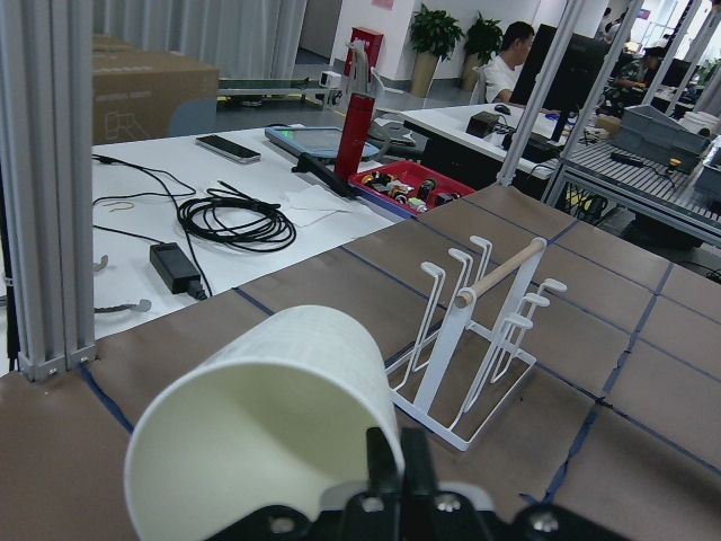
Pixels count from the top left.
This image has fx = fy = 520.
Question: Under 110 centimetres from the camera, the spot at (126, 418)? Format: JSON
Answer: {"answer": true}

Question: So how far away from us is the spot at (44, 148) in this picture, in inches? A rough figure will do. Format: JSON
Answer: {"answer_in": 16}

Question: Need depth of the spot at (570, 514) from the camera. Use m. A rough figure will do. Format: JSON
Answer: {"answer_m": 0.11}

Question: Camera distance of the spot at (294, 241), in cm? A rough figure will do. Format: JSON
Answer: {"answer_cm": 104}

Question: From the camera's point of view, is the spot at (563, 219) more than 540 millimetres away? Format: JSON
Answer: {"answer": true}

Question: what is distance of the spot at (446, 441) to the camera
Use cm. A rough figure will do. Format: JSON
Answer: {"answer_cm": 59}

